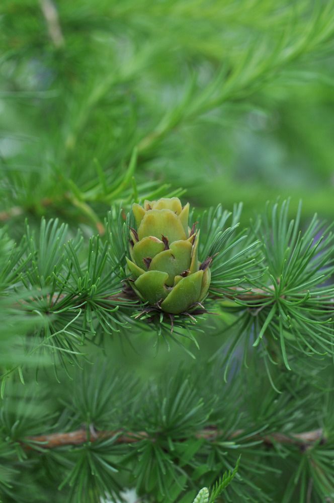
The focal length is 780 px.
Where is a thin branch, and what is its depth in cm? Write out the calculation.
Position in the image: (141, 435)
Endpoints: (26, 439), (322, 437)
Apparent size = √((322 - 26)² + (439 - 437)²) = 296 px
Physical size ≈ 8.5 cm
Distance from the camera = focal length · physical size / apparent size = 780 · 8.5 / 296 = 22.4 cm
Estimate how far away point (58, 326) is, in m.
0.199
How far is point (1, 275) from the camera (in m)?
0.190
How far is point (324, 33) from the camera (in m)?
0.266
